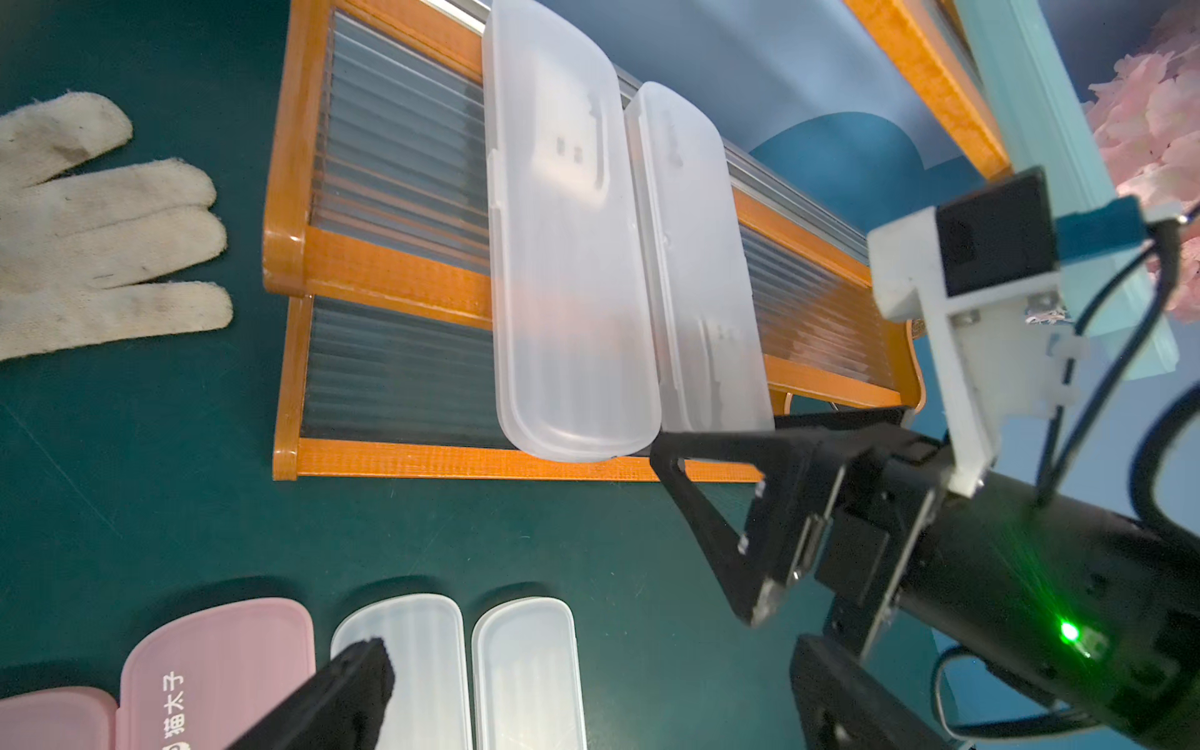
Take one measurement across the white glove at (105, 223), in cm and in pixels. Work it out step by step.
Actual span ≈ 13.3 cm
Opposite edges: (94, 93), (116, 339)
Span in pixels = √((116 - 94)² + (339 - 93)²) = 247 px
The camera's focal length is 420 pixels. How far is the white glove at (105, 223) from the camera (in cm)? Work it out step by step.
Distance from the camera = focal length · actual span / span in pixels = 420 · 13.3 / 247 = 22.6 cm
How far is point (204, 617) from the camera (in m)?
0.208
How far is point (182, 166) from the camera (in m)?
0.248
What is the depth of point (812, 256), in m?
0.352
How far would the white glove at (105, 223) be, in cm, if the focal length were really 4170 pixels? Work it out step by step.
Distance from the camera = focal length · actual span / span in pixels = 4170 · 13.3 / 247 = 224.5 cm
